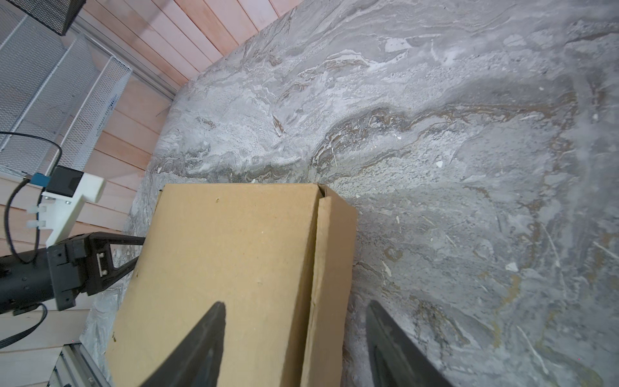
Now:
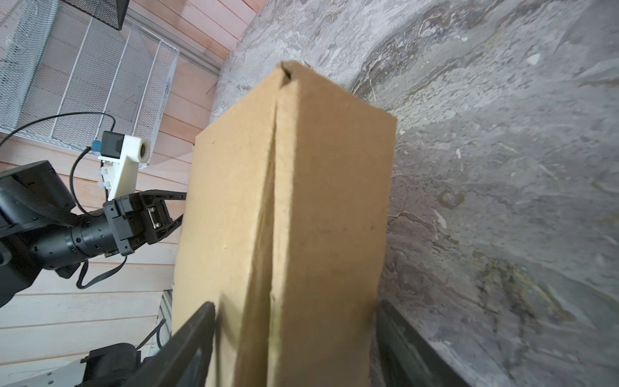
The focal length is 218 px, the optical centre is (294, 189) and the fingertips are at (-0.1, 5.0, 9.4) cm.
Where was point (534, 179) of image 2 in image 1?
[443, 244]
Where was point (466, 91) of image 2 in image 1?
[401, 175]
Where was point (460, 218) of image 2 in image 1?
[400, 269]
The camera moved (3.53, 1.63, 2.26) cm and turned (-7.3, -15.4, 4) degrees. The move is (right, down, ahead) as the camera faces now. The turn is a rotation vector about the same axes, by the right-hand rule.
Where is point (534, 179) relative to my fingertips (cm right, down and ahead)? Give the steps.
In image 1: (443, 244)
Lens distortion: small, but non-square pixels can throw off triangulation
Depth ~ 11.4 cm
Right of the camera = (x - centre x) * depth / focal length = (534 - 294) * 11.4 / 218 = 12.6 cm
Down from the camera = (y - centre y) * depth / focal length = (179 - 189) * 11.4 / 218 = -0.5 cm
From the fingertips = (right, down, depth) - fingertips = (12.6, -0.5, 11.4) - (-0.1, 5.0, 9.4) = (12.7, -5.5, 2.0) cm
Is that point where the fingertips would close? no
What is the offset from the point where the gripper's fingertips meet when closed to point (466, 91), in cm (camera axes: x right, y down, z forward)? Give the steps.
In image 1: (401, 175)
Lens distortion: small, but non-square pixels can throw off triangulation
Depth ~ 14.7 cm
Right of the camera ~ 11.8 cm
Down from the camera ~ -6.2 cm
From the fingertips = (right, down, depth) - fingertips = (11.8, -6.2, 14.7) - (-0.1, 5.0, 9.4) = (11.9, -11.2, 5.3) cm
Is that point where the fingertips would close? no
